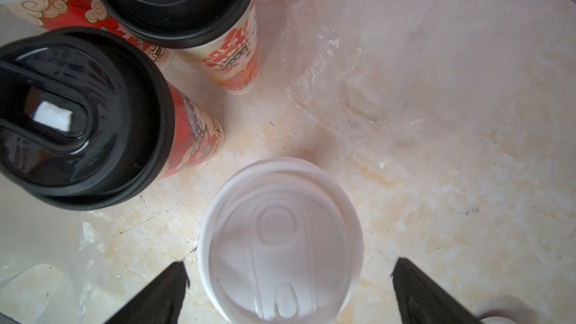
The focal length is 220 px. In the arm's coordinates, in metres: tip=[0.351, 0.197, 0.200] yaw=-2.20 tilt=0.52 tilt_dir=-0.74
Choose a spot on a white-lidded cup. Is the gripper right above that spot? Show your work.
White-lidded cup: at (280, 246)
Going straight down, the gripper lands at: (285, 266)
Error right in the image ≈ -0.002 m
Error up in the image ≈ 0.010 m
Image right, in the arm's axes = (cos(yaw), sin(yaw)) = (cos(-2.20), sin(-2.20)) = (-0.589, -0.808)
Image up, in the arm's axes = (-sin(yaw), cos(yaw)) = (0.808, -0.589)
Move = error right × image right + error up × image up = -0.002 × (-0.589, -0.808) + 0.010 × (0.808, -0.589) = (0.009, -0.004) m
Target = tip + move = (0.351, 0.197) + (0.009, -0.004) = (0.360, 0.193) m
Distance to move = √(0.009² + (-0.004)²) = 0.010 m
Lined up (within 0.02 m)? 0.010 < 0.02, so yes
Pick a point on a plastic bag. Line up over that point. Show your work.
Plastic bag: at (397, 47)
Going straight down, the gripper lands at: (285, 266)
Error right in the image ≈ 0.162 m
Error up in the image ≈ 0.196 m
Image right, in the arm's axes = (cos(yaw), sin(yaw)) = (cos(-2.20), sin(-2.20)) = (-0.589, -0.808)
Image up, in the arm's axes = (-sin(yaw), cos(yaw)) = (0.808, -0.589)
Move = error right × image right + error up × image up = 0.162 × (-0.589, -0.808) + 0.196 × (0.808, -0.589) = (0.063, -0.246) m
Target = tip + move = (0.351, 0.197) + (0.063, -0.246) = (0.414, -0.049) m
Distance to move = √(0.063² + (-0.246)²) = 0.254 m
Already lined up (within 0.02 m)? 0.254 ≥ 0.02, so no
